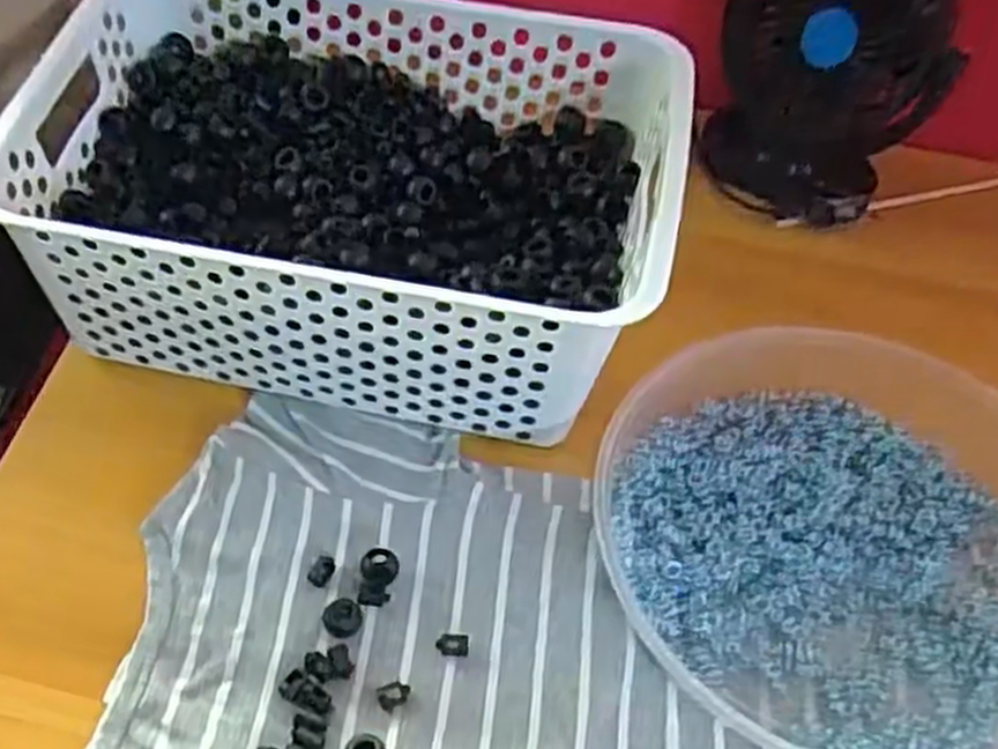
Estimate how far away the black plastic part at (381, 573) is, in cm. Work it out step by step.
Opposite edges: (378, 547), (378, 606)
True size ≈ 2.8 cm
Apparent size = 606 - 547 = 59 px
Focal length ≈ 910 px
Distance from the camera = focal length · true size / apparent size = 910 · 2.8 / 59 = 43.2 cm
